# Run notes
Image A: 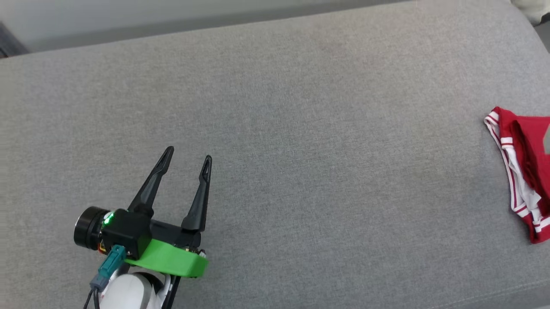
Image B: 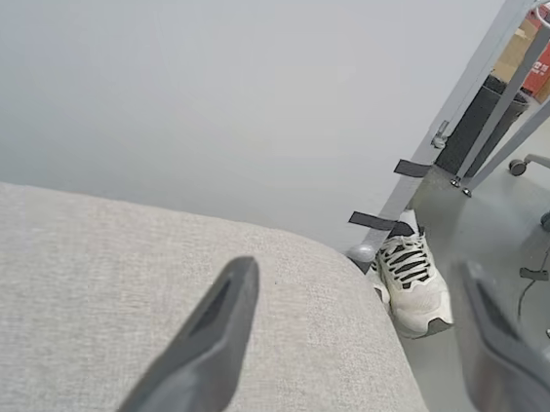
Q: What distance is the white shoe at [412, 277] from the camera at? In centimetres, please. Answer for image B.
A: Roughly 83.0 cm.
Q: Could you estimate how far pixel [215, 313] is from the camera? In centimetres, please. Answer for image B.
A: About 8.9 cm from the camera.
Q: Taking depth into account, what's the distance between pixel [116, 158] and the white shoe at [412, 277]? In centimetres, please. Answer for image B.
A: I get 54.6 cm.
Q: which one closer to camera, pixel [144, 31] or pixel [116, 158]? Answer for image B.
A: Pixel [144, 31] sits closer.
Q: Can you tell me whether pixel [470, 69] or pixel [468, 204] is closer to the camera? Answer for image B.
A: The nearer one is pixel [470, 69].
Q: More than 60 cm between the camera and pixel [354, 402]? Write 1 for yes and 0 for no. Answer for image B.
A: 0
